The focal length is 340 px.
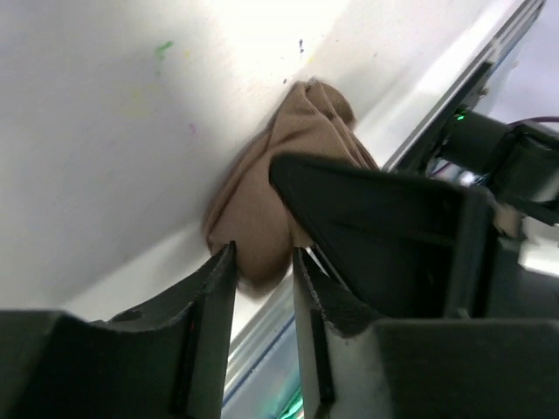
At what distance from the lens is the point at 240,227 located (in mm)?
152

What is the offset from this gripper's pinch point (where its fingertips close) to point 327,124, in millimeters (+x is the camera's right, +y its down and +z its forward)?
(28, -57, 4)

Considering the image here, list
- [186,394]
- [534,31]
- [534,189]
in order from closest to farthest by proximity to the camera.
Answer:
[186,394] → [534,189] → [534,31]

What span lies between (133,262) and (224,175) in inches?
2.11

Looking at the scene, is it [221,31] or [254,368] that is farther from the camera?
[254,368]

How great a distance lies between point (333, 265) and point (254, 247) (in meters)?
0.035

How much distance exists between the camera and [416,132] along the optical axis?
1.156 feet

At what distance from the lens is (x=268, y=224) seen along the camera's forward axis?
0.149 m

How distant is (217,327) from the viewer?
9.8 cm

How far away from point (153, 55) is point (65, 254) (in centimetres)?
7.1

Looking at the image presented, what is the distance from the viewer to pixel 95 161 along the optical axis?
104 millimetres

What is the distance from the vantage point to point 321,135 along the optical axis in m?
0.153

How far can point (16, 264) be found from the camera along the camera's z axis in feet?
0.335

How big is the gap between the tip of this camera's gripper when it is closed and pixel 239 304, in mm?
106

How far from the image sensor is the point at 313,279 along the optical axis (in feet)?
0.336

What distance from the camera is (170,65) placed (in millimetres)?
106

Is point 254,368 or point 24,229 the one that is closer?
point 24,229

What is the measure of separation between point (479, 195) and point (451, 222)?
15 millimetres

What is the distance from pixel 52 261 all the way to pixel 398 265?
0.411 feet

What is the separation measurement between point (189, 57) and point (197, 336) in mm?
86

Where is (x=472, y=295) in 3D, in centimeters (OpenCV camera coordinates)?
(6.9, 3.0, 12.1)

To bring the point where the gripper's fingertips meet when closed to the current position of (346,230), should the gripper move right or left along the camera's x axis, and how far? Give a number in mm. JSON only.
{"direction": "right", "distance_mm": 34}

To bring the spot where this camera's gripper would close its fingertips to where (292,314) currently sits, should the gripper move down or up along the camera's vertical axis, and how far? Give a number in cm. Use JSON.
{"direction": "down", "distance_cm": 8.7}

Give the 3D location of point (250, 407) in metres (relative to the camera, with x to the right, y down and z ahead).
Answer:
(-0.035, 0.242, 0.420)

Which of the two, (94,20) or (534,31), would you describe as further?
(534,31)

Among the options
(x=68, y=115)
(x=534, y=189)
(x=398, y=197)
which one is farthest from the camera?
(x=534, y=189)

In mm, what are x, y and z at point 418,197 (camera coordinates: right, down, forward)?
(57, -6, 138)
